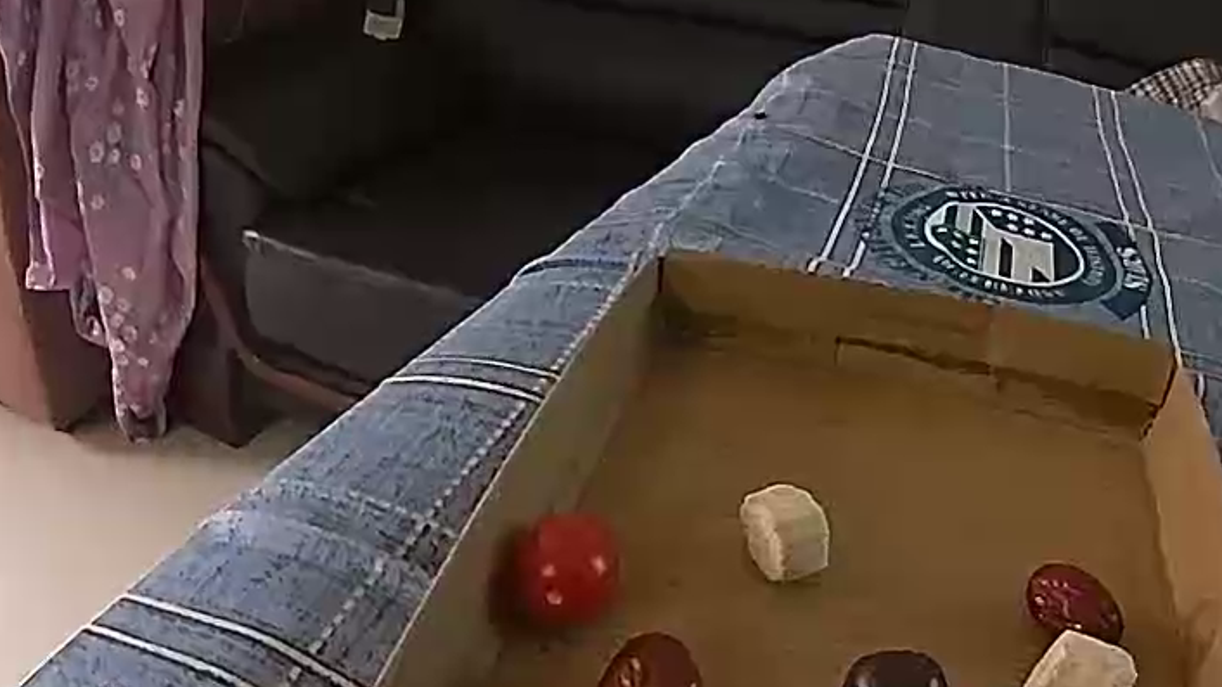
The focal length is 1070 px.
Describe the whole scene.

A shallow cardboard box sits on a table covered with a blue cloth, and it holds a shiny red ball-like item, two pale chunks and some dark reddish oval items. Behind the table is dark seating, and a pinkish-purple cloth hangs on the left above a light floor.

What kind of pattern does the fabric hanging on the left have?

It has small, pale flower-like shapes scattered over it.

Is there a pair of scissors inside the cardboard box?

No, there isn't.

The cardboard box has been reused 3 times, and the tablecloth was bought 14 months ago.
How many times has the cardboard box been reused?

3 times

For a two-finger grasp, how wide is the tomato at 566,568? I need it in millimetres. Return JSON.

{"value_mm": 28}

